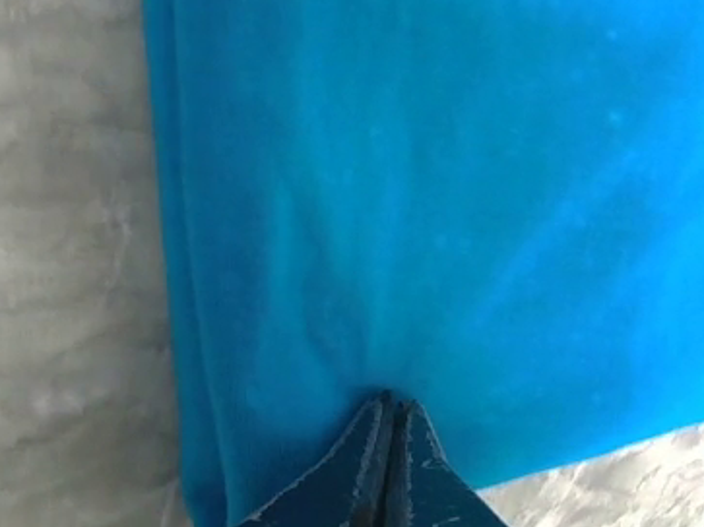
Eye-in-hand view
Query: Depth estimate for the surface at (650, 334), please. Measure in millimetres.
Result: Roughly 184 millimetres
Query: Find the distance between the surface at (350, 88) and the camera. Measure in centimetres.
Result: Roughly 12.8 centimetres
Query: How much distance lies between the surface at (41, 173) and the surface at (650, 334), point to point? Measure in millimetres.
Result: Roughly 142 millimetres
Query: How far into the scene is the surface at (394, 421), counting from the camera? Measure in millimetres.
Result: Roughly 128 millimetres
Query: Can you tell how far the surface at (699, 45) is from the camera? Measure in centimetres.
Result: Roughly 16.1 centimetres
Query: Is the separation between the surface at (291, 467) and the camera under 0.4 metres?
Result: Yep
